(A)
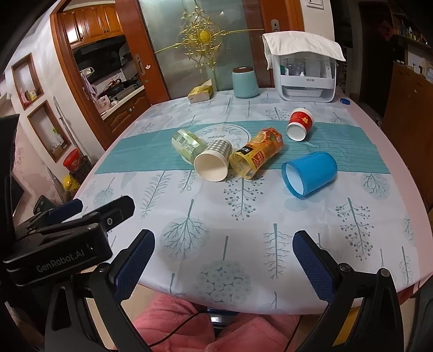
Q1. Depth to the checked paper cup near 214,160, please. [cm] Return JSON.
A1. {"answer_cm": 34.3}

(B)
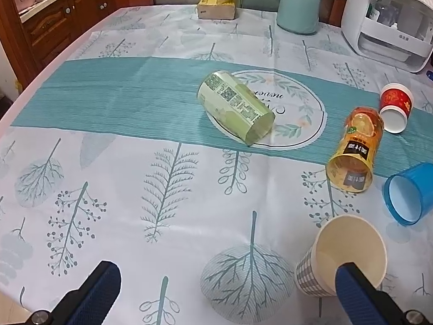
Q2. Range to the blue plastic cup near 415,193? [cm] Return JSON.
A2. {"answer_cm": 27.9}

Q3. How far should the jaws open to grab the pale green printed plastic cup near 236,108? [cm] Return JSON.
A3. {"answer_cm": 6.6}

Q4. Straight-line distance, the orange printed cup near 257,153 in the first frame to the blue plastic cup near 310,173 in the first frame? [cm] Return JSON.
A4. {"answer_cm": 11.7}

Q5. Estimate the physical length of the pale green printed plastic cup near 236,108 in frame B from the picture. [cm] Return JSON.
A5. {"answer_cm": 12.2}

